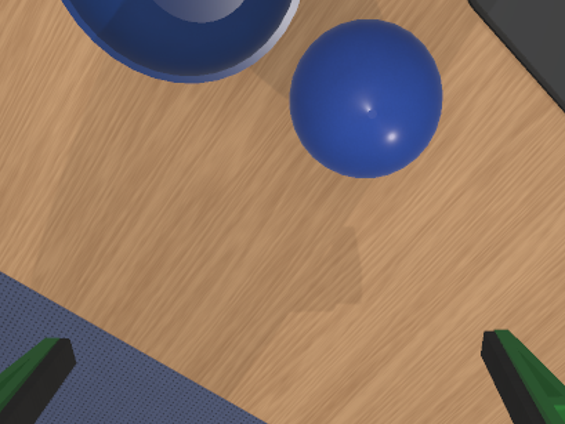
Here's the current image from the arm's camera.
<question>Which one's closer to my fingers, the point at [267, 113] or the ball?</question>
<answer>For the point at [267, 113] versus the ball, the item nearer the tool tip is the ball.</answer>
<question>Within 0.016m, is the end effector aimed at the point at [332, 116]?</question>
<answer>no</answer>
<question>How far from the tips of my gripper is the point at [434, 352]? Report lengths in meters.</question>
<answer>The straight-line distance between the gripper tips and the point at [434, 352] is 0.220m.</answer>
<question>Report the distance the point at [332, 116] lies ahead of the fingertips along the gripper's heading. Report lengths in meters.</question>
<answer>Moving straight along its axis, the tool tip reaches the level of the point at [332, 116] after 0.103m.</answer>
